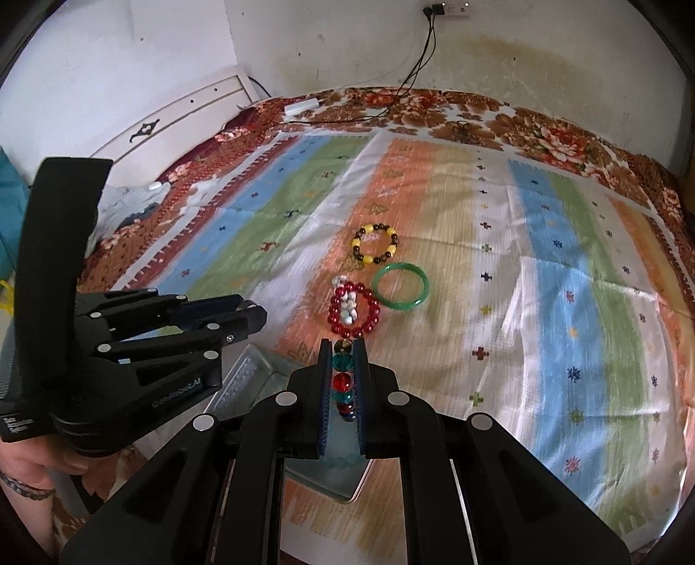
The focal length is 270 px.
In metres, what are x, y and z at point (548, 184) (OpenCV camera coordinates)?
(0.493, -0.246, 0.479)

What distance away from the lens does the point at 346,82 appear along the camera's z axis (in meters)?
0.892

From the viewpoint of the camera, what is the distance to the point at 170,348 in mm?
100

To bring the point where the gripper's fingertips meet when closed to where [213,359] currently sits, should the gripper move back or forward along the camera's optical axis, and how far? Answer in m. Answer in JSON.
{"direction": "back", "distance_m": 0.026}

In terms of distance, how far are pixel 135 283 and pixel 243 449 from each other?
20.11 inches

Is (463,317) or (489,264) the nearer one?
(463,317)

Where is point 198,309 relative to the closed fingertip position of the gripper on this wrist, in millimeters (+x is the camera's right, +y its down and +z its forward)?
(-98, -20, 25)

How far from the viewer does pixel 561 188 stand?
1.534 ft

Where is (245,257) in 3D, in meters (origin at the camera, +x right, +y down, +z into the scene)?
(-0.163, -0.043, 0.408)

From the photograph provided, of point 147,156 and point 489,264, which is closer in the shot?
point 489,264

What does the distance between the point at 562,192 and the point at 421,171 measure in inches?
14.29

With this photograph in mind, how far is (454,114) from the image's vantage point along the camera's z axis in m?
0.722

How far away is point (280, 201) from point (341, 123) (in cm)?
47.6

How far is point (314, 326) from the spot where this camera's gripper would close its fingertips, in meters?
0.194

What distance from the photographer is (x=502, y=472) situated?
0.046 meters

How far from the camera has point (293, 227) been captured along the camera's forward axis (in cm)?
44.1

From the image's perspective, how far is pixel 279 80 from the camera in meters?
0.966

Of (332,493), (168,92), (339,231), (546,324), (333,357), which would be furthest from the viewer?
(168,92)

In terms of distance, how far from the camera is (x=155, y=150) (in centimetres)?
71.3

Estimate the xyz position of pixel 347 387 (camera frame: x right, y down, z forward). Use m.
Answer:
(0.001, 0.049, 0.121)

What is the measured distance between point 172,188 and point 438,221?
730 mm

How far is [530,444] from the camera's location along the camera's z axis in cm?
18.7

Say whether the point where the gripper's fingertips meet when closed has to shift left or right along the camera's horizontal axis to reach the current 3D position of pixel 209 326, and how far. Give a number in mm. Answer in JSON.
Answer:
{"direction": "left", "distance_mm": 75}

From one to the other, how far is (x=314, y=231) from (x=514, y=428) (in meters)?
0.394

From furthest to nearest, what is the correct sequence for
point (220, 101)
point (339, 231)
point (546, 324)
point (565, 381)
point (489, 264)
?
point (220, 101)
point (339, 231)
point (489, 264)
point (546, 324)
point (565, 381)

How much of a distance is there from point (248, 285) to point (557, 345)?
1.408 feet

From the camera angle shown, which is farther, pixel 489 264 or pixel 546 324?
pixel 489 264
